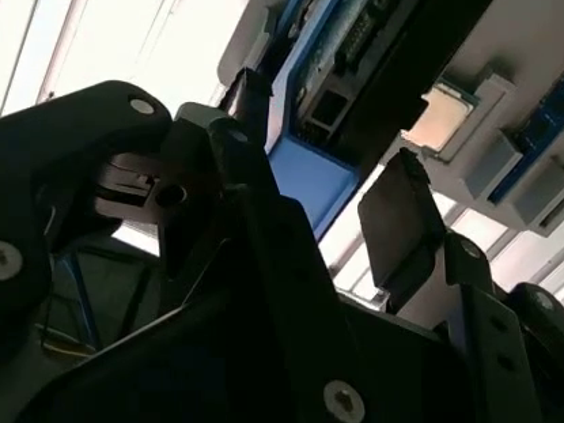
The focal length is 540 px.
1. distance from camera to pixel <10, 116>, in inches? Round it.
4 in.
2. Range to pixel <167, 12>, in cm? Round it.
26 cm.
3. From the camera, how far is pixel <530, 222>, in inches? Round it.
11 in.
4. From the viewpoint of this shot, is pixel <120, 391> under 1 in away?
Nope.
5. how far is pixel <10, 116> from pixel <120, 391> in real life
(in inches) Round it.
2 in.
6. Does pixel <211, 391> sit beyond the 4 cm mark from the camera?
Yep.
